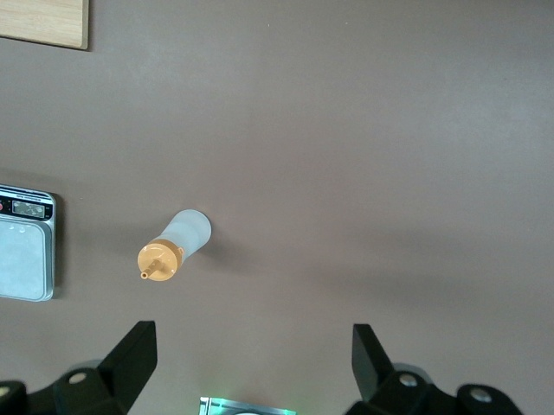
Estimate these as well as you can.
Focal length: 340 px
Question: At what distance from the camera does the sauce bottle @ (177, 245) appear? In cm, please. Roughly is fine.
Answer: 45 centimeters.

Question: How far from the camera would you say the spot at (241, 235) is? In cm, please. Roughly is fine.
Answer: 59 centimeters.

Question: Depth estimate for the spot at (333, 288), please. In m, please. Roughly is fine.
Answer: 0.61 meters.

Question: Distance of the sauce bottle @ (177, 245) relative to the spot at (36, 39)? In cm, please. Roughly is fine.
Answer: 41 centimeters.

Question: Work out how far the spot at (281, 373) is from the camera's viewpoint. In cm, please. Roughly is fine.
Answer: 65 centimeters.

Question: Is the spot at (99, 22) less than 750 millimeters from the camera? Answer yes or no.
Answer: Yes.

